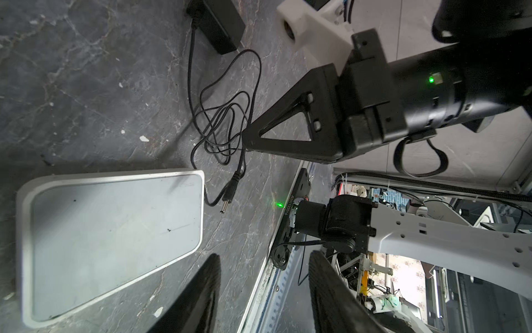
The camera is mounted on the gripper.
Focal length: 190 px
* **approach-axis distance from the jaw tips to the flat white plastic switch box at pixel (115, 239) (centimetres):** 2.2
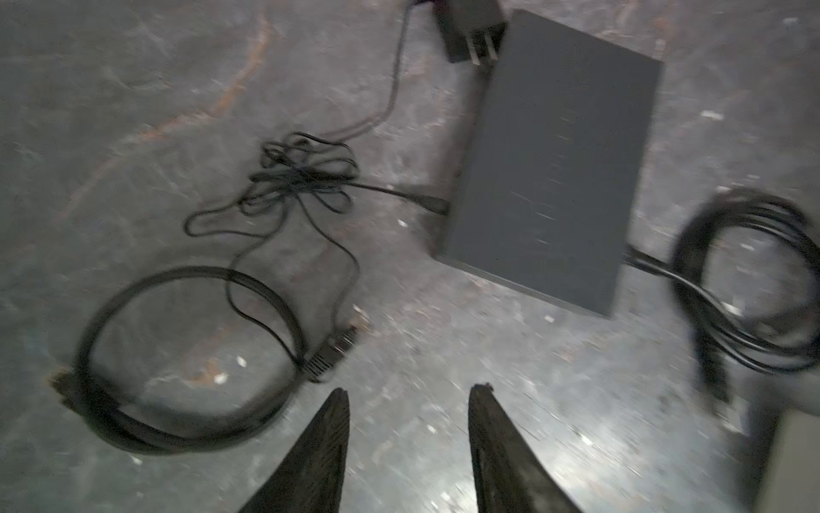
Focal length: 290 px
* **approach-axis distance from the jaw tips to the black power adapter at pixel (470, 31) (centimetres):** 15.9
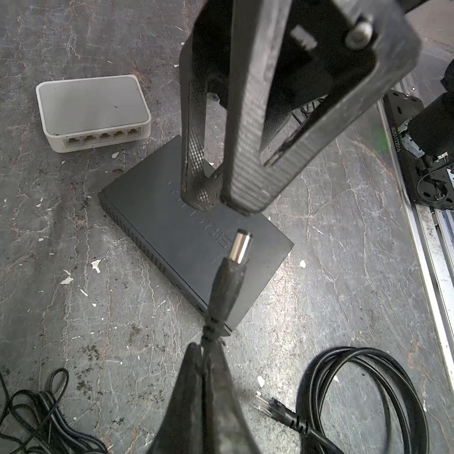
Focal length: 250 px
* **approach-axis distance from the jaw tips to the white switch (centimetres):** 21.9
